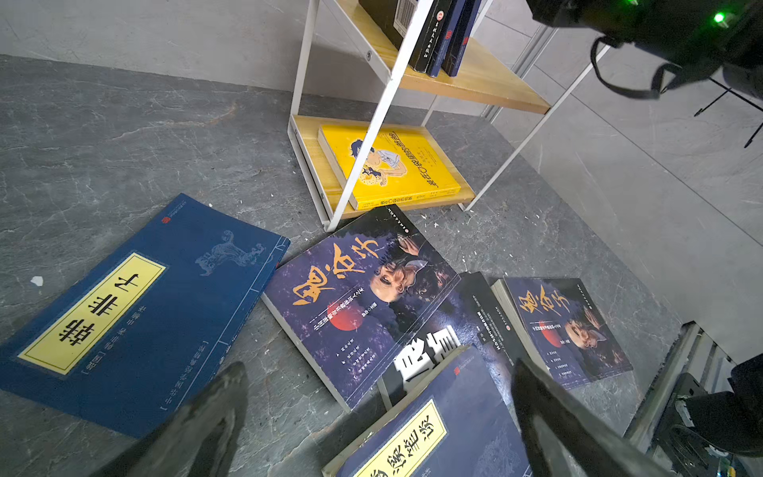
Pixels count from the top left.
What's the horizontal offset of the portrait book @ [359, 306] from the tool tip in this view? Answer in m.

0.02 m left

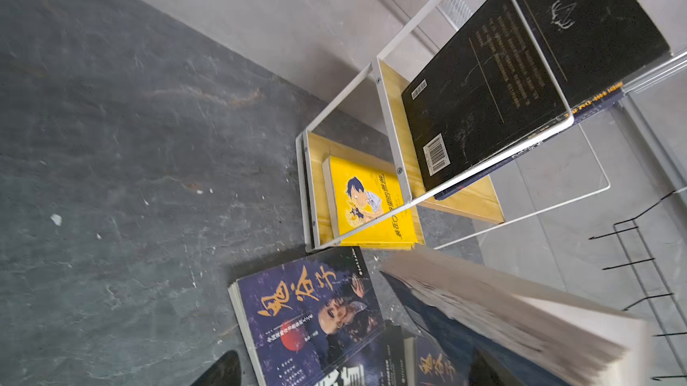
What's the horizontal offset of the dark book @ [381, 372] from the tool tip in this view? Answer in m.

0.04 m right

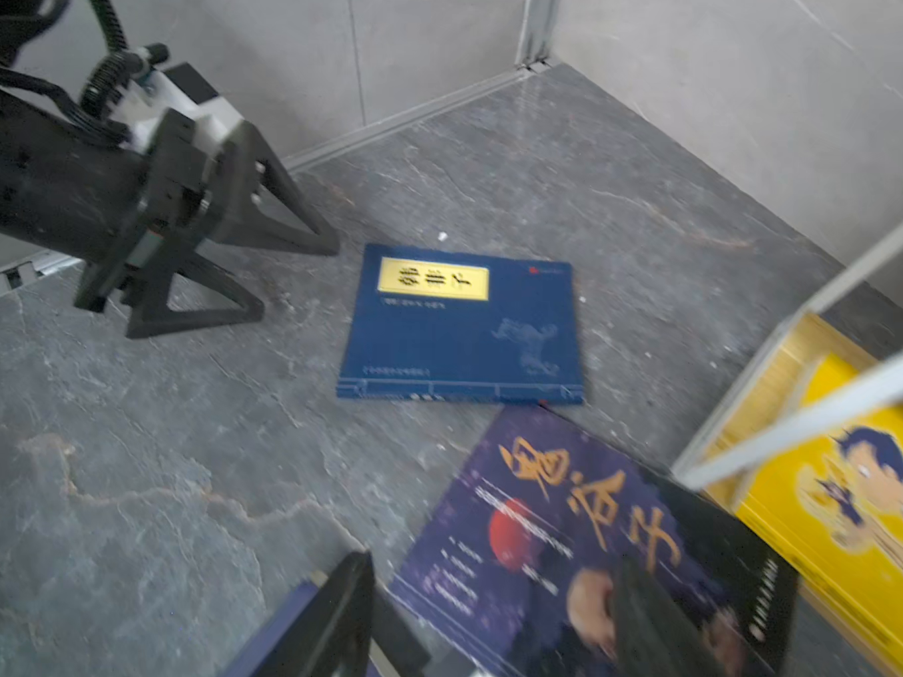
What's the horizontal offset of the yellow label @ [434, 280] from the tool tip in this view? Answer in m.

0.06 m left

